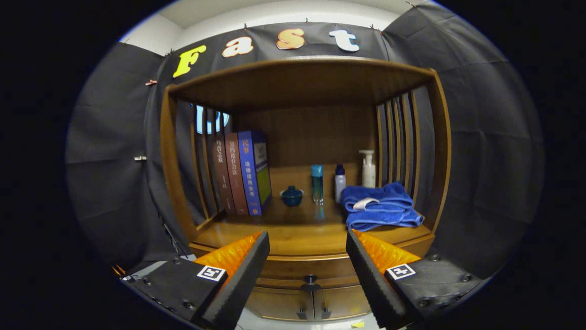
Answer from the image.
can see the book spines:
yes
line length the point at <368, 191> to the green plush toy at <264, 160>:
not in view
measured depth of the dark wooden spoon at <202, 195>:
not visible
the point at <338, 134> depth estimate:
57cm
